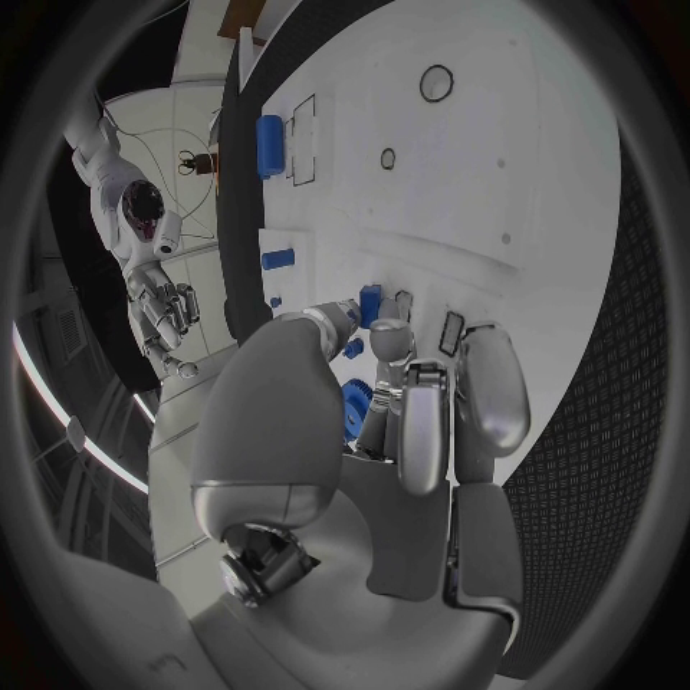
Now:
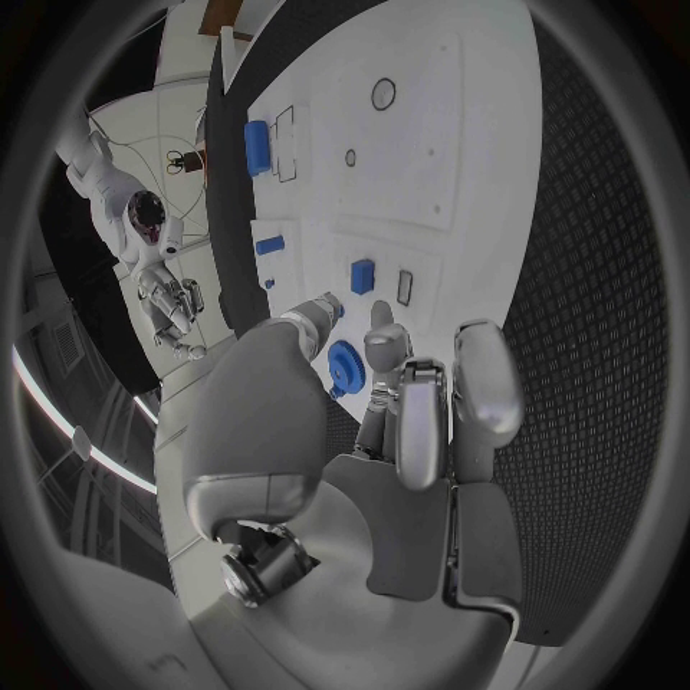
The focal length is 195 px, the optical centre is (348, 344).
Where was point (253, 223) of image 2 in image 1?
[261, 232]
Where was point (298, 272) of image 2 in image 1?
[310, 293]
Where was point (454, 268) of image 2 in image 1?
[518, 316]
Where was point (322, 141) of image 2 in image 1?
[350, 138]
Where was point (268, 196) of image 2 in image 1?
[279, 202]
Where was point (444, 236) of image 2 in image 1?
[510, 274]
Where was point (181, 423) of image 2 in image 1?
[179, 427]
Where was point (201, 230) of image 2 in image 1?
[207, 233]
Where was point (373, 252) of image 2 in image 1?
[411, 281]
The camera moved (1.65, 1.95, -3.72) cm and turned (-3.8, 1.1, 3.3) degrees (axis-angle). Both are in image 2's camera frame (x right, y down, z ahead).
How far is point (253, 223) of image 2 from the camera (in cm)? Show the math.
In image 1: (261, 232)
Lens distortion: too large to triangulate
Depth by eye ≈ 30.0 cm
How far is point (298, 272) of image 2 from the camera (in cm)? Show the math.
In image 1: (310, 293)
Lens distortion: too large to triangulate
Depth by eye ≈ 25.4 cm
